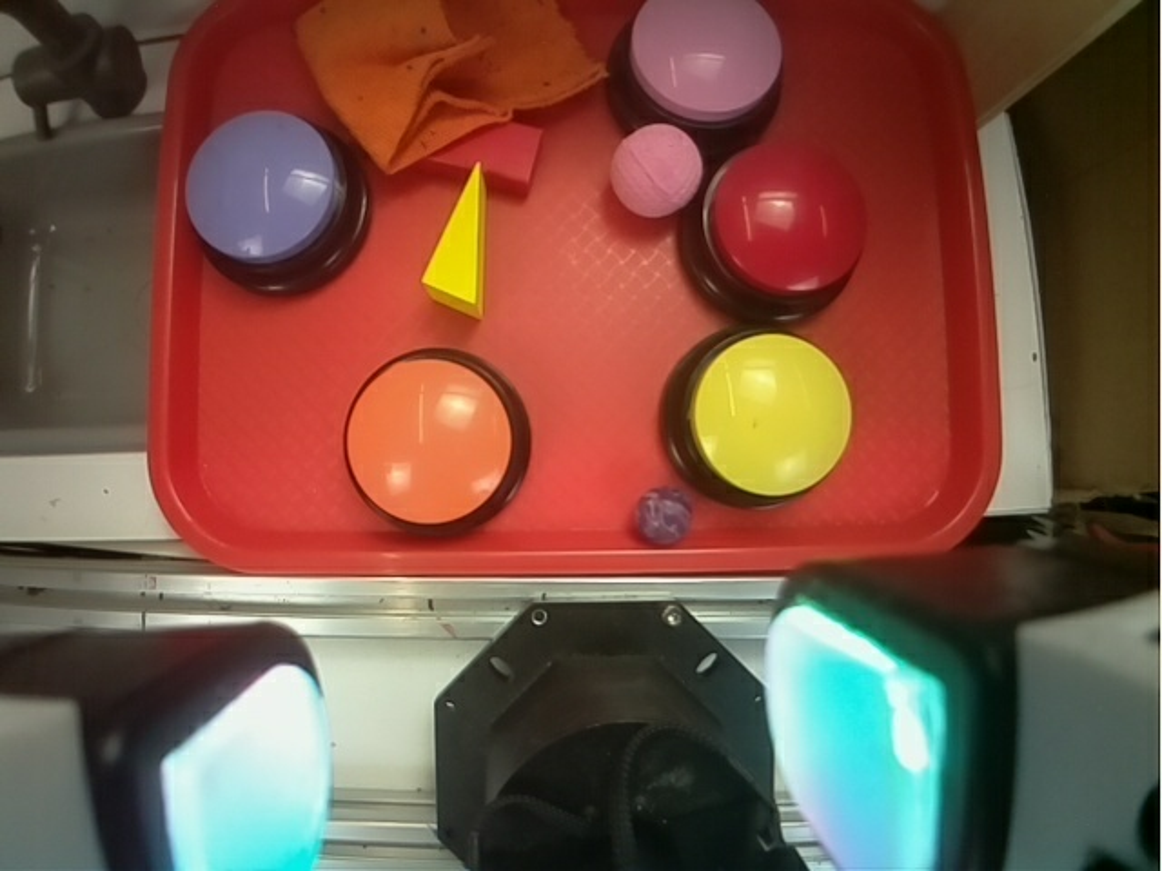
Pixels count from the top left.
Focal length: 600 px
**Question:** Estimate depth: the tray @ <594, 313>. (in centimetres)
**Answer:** About 29.2 cm.

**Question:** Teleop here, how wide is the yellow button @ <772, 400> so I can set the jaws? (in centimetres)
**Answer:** 7.3 cm

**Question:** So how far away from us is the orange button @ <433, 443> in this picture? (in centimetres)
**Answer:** Its depth is about 25.7 cm.

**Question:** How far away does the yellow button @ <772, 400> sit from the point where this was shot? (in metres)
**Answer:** 0.265 m from the camera.

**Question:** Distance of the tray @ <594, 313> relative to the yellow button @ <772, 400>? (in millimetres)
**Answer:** Just about 93 mm.

